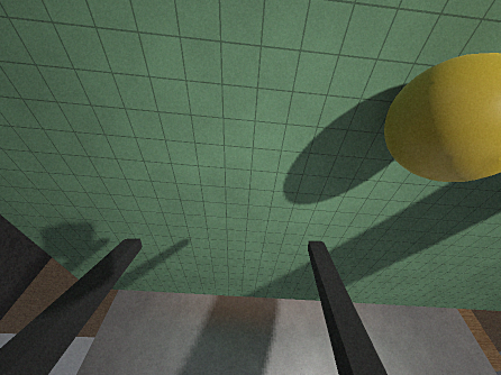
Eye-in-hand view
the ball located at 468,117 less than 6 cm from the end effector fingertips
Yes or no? No.
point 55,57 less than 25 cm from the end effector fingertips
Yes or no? Yes.
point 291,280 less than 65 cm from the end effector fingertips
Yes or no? Yes.
